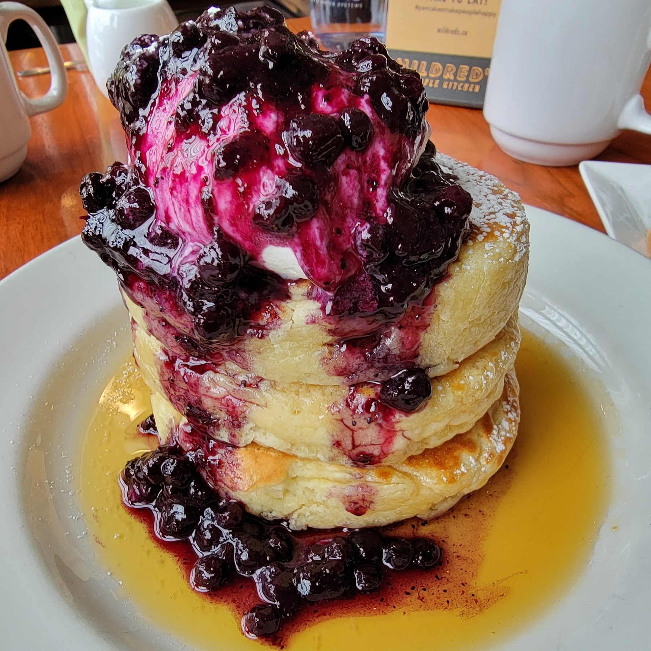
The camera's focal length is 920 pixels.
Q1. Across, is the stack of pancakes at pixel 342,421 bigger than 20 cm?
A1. no

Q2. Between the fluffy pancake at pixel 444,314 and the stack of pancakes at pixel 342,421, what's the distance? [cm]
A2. roughly 4 cm

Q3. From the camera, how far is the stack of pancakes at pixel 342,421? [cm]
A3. roughly 26 cm

